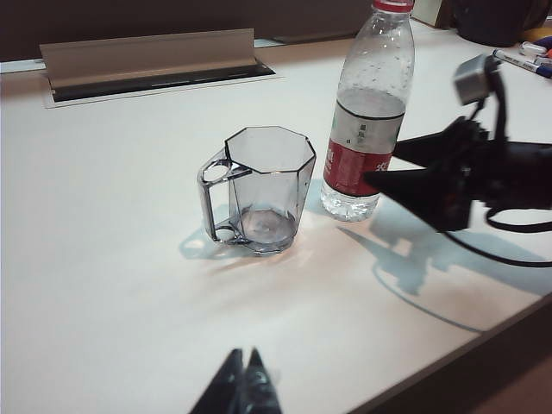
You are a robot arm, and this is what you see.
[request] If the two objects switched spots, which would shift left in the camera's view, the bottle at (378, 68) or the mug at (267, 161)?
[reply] the bottle
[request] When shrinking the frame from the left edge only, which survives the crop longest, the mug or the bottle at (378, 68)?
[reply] the bottle
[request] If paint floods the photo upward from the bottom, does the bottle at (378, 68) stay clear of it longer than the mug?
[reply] yes
